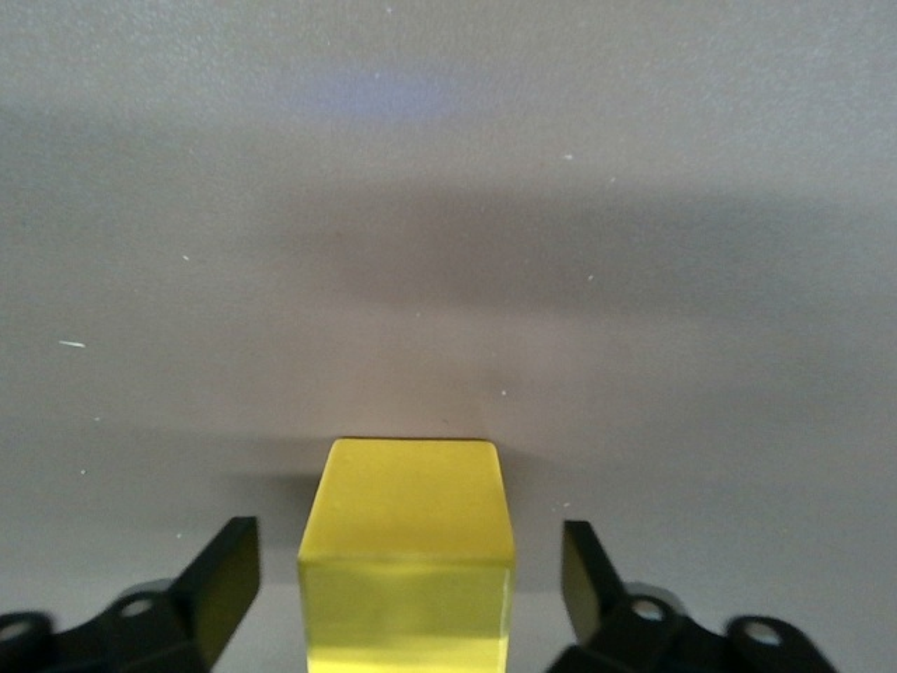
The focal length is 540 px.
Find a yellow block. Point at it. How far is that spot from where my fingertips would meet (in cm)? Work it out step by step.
Where the fingertips would meet: pixel (416, 536), depth ≈ 16.4 cm
Yellow block: pixel (408, 554), depth ≈ 12.2 cm
Forward = object depth − fingertip depth = 12.2 − 16.4 = -4.2 cm
Right of the fingertips ≈ 0.1 cm
Down from the fingertips ≈ -1.1 cm
Total distance = √(forward² + right² + down²) = √((-4.2)² + 0.1² + (-1.1)²) = 4.3 cm
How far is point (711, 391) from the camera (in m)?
0.16
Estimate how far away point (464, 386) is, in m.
0.16
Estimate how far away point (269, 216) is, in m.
0.14
